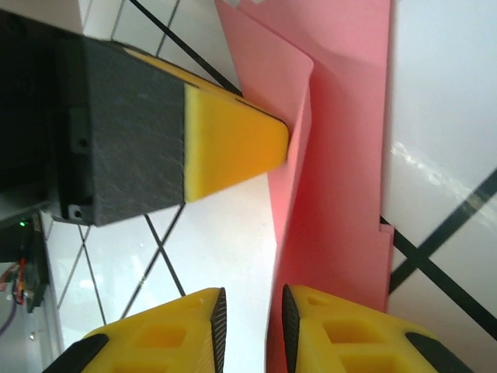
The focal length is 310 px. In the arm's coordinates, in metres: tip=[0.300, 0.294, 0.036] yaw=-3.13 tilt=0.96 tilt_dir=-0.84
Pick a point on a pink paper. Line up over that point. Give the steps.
Pink paper: pixel (334, 242)
Spot straight below the gripper: (303, 294)
Offset right in the image ≈ 0.014 m
Offset up in the image ≈ 0.018 m
Image right, in the arm's axes = (cos(yaw), sin(yaw)) = (cos(-3.13), sin(-3.13)) = (-1.000, -0.012)
Image up, in the arm's axes = (-sin(yaw), cos(yaw)) = (0.012, -1.000)
Move = offset right * image right + offset up * image up = 0.014 * (-1.000, -0.012) + 0.018 * (0.012, -1.000) = (-0.014, -0.018) m
Goal = tip + move = (0.300, 0.294) + (-0.014, -0.018) = (0.286, 0.276) m
Distance to move = sqrt((-0.014)^2 + (-0.018)^2) = 0.023 m
Lined up to begin with (within 0.02 m)? 0.023 >= 0.02, so no
